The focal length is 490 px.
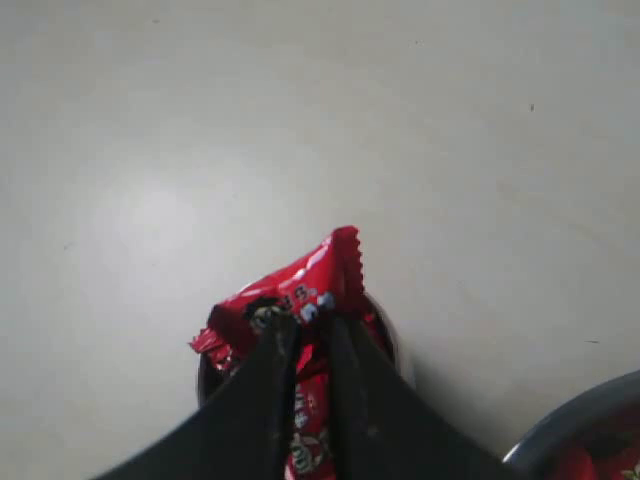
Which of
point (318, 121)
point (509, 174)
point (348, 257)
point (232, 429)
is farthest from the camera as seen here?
point (318, 121)

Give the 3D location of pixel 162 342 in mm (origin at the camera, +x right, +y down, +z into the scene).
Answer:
(-82, 64, 260)

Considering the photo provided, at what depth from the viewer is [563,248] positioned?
0.24m

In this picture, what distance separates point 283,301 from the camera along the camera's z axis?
0.11 metres

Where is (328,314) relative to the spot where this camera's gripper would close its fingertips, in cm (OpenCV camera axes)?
(0.3, -1.1, -1.0)

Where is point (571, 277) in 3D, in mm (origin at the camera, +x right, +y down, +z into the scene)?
(117, 27, 229)

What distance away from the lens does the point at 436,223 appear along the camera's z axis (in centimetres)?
25.5

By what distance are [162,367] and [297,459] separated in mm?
157

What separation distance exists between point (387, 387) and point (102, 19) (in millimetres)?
399

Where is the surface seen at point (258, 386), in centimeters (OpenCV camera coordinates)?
(-1.0, 2.8, 8.3)

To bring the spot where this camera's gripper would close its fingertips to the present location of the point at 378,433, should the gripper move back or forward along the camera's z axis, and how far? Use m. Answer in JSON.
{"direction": "back", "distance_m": 0.050}

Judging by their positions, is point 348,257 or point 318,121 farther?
point 318,121

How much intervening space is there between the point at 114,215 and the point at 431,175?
190mm

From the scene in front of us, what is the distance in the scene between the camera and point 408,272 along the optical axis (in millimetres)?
247

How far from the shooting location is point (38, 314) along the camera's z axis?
0.28 metres

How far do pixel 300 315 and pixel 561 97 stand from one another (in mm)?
230

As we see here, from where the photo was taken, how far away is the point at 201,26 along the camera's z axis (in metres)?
0.36

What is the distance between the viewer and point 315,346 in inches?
4.42

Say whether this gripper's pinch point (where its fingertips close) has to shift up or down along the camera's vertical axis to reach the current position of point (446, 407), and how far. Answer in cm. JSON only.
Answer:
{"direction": "down", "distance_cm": 5.0}

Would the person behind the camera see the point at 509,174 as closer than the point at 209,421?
No

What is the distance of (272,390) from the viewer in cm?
8.2

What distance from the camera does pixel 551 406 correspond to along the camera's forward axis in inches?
8.22

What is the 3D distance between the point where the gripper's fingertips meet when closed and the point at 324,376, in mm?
8

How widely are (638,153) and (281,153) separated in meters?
0.19

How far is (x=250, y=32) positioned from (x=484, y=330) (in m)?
0.25

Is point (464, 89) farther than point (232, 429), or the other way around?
point (464, 89)

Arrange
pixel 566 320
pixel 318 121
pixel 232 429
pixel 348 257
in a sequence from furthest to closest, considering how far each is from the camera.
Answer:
pixel 318 121
pixel 566 320
pixel 348 257
pixel 232 429
